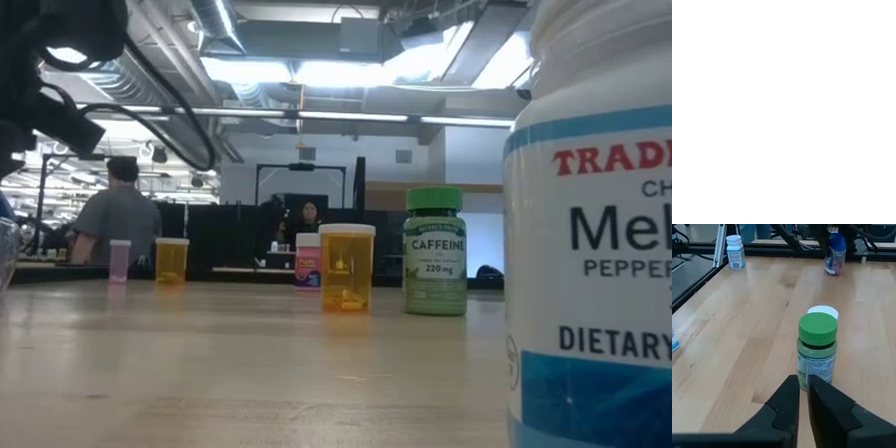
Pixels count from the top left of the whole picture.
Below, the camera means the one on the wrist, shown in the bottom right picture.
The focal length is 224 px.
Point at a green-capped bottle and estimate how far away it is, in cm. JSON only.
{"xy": [817, 355], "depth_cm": 25.0}
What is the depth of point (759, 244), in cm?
75.7
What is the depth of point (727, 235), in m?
0.691
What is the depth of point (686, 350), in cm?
37.2
